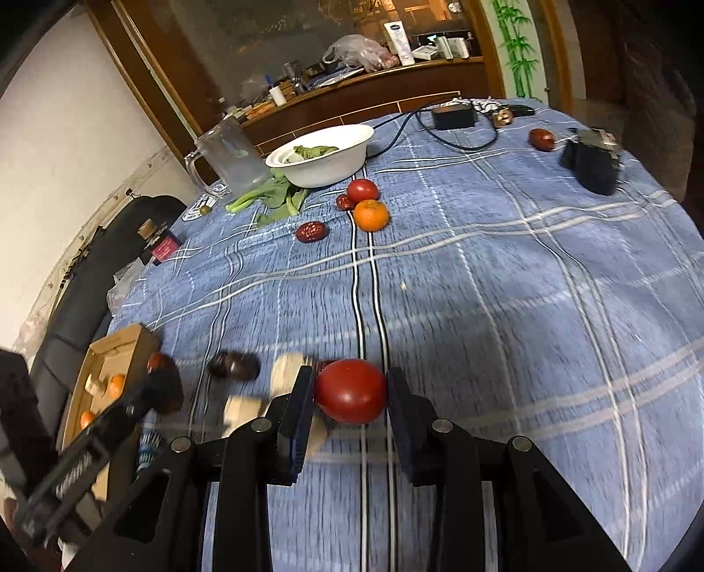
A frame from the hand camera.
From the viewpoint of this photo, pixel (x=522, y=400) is twelve centimetres away.
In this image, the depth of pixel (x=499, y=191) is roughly twenty-two centimetres.
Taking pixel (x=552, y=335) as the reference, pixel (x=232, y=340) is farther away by ten centimetres.
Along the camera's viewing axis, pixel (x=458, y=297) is seventeen centimetres out.
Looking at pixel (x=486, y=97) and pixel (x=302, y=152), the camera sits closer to pixel (x=302, y=152).
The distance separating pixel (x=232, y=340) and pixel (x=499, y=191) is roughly twenty-nine centimetres.
